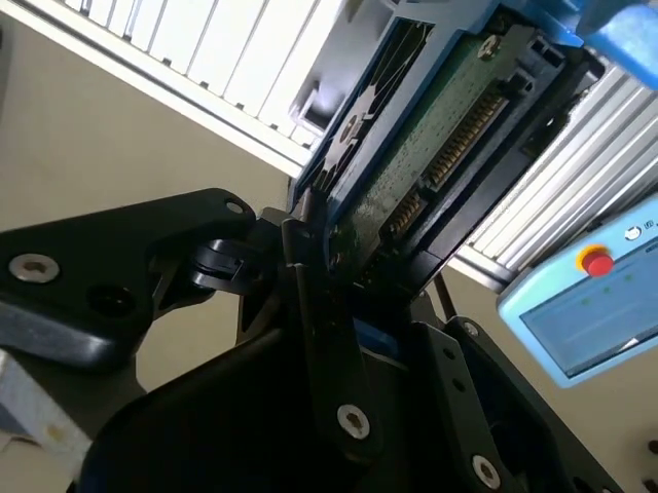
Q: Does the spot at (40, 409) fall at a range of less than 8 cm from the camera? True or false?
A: true
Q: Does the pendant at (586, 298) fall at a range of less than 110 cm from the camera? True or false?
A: true
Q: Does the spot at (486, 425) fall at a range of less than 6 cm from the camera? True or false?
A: false
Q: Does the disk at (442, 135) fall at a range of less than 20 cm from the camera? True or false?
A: true
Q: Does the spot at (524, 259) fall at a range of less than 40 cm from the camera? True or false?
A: false
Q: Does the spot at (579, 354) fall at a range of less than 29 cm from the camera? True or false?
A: false
